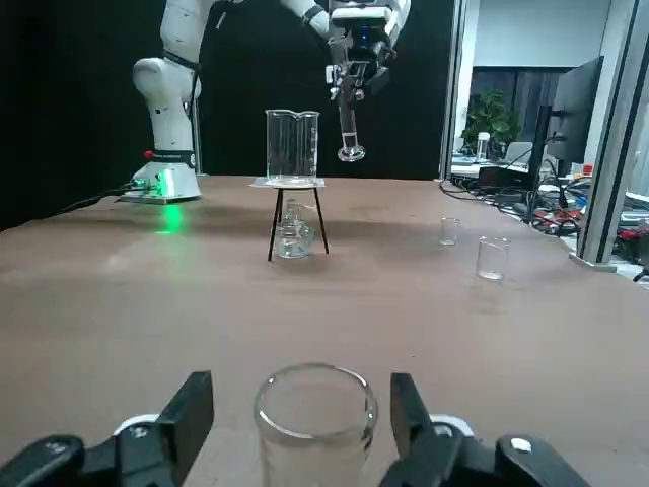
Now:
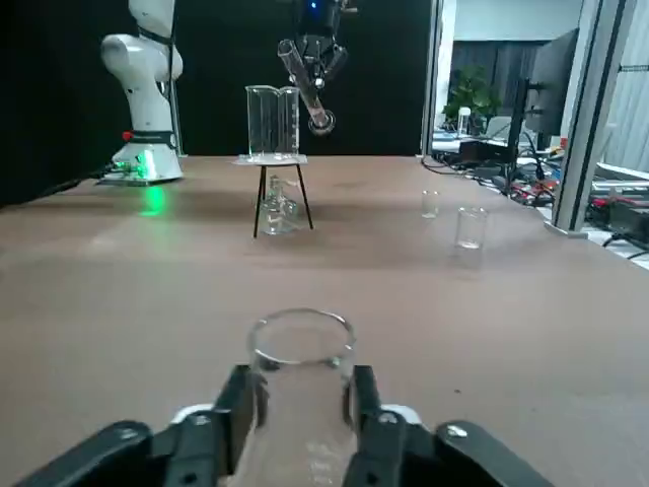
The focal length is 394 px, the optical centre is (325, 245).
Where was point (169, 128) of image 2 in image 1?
[190, 148]
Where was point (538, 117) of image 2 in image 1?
[561, 144]
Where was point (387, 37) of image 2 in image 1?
[408, 62]
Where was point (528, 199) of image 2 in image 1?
[551, 228]
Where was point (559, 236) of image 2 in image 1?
[585, 269]
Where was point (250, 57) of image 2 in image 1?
[272, 80]
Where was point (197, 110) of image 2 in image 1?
[218, 130]
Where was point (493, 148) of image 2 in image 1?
[513, 174]
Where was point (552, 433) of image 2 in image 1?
out of view
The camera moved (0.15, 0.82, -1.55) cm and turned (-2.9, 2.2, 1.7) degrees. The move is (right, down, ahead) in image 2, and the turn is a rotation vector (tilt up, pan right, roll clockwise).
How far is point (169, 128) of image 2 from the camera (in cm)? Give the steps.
In image 1: (190, 148)
Lens distortion: small
Without the rotation = (190, 148) rotated by (2.9, -2.2, -1.7) degrees = (168, 129)
Disparity in x = 168 − 169 = -1 px, too small to triangulate
Depth ≈ 117.4 cm
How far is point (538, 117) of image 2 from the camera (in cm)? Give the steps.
In image 1: (561, 144)
Lens distortion: small
Without the rotation = (561, 144) rotated by (2.9, -2.2, -1.7) degrees = (541, 118)
Disparity in x = 541 − 538 = 3 px, too small to triangulate
Depth ≈ 145.1 cm
